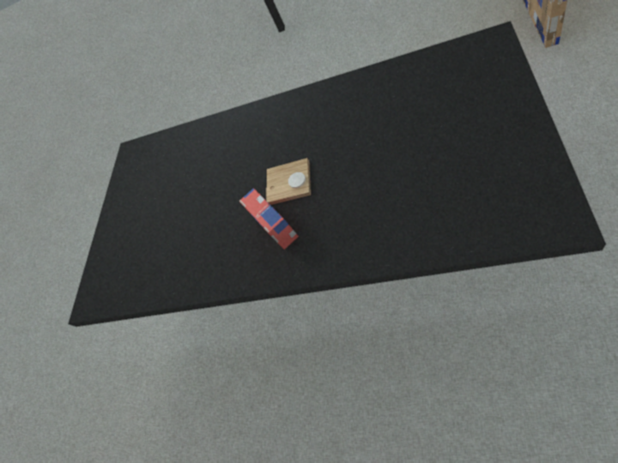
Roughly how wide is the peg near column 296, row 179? approximately 0.042 metres
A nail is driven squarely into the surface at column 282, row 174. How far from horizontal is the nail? approximately 90 degrees
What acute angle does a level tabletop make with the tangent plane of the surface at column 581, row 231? approximately 0 degrees
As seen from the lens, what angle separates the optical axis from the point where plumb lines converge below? approximately 35 degrees
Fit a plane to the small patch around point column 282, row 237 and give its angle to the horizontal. approximately 90 degrees
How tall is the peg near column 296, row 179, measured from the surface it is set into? approximately 0.006 metres
